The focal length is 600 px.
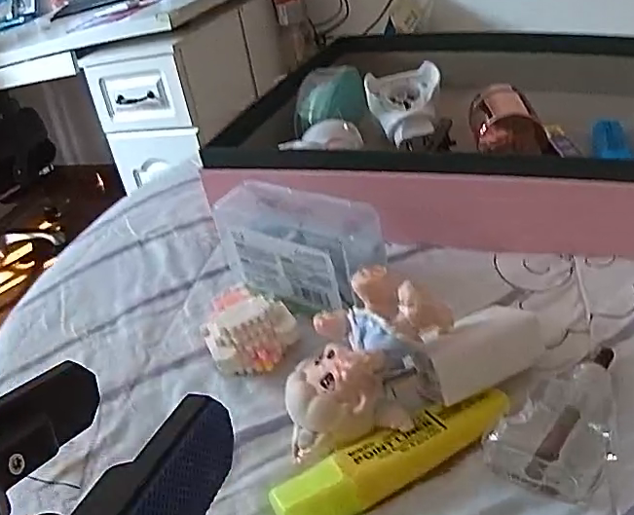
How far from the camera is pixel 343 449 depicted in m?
0.23

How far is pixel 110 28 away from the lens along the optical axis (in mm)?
1228

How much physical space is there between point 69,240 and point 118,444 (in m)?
1.99

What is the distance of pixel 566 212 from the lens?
29.4 cm

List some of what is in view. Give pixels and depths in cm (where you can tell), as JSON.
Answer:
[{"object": "doll", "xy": [354, 365], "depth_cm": 22.2}, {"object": "yellow highlighter", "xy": [389, 458], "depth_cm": 21.6}, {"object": "white tube", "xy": [491, 355], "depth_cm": 22.9}, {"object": "pink-white brick toy", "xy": [249, 336], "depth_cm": 27.9}, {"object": "pink box", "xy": [437, 204], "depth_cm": 32.5}, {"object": "glass bottle", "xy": [554, 438]}]

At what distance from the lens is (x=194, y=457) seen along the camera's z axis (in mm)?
101

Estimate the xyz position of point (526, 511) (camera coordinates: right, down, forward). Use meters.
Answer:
(0.071, 0.093, 0.194)

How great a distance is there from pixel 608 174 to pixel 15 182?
6.223 ft

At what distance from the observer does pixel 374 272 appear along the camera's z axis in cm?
24.1

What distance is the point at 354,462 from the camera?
21.7 centimetres

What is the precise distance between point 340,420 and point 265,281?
0.11m

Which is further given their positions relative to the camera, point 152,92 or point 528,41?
point 152,92

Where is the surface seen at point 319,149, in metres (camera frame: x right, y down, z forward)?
(0.001, -0.061, 0.342)

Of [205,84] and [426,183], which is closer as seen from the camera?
[426,183]

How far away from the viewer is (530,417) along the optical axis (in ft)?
0.69

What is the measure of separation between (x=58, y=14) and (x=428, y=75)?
1707 mm

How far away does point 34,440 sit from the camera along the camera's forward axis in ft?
0.42

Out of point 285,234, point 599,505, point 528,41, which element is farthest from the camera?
point 528,41
